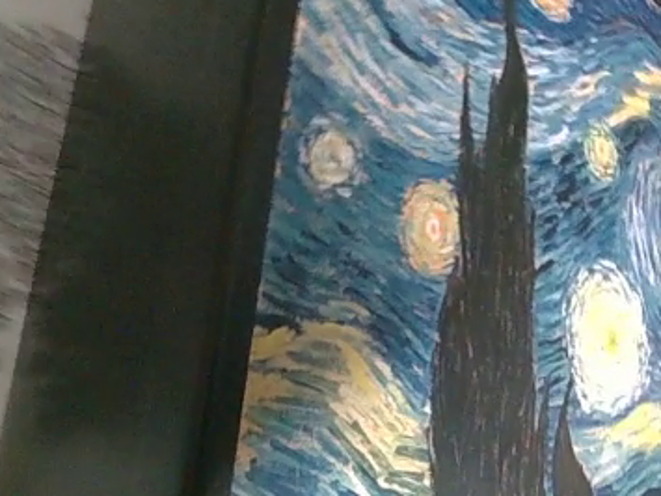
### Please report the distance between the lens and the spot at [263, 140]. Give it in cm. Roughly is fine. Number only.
10

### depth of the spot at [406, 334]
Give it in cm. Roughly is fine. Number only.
11

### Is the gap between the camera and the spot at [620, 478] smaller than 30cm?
Yes.

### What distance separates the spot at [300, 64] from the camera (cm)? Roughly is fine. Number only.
10

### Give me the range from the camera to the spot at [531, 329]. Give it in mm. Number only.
128

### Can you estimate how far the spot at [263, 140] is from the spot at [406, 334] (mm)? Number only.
36

